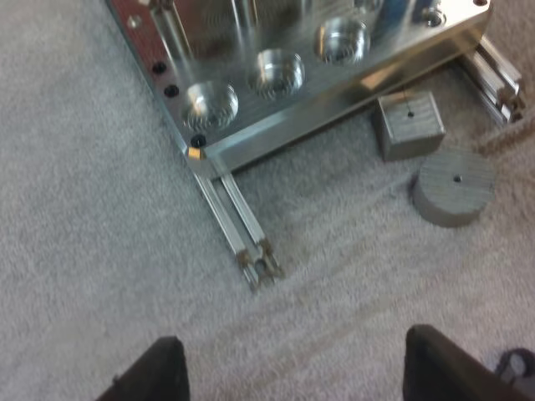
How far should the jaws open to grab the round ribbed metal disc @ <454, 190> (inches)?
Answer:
1.9 inches
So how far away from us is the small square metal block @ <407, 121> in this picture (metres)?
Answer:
0.365 metres
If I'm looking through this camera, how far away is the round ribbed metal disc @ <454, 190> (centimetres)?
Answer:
34.4 centimetres
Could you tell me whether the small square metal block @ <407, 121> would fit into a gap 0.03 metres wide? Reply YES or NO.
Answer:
NO
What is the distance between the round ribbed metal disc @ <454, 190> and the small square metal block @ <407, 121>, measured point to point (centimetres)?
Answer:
6.0 centimetres
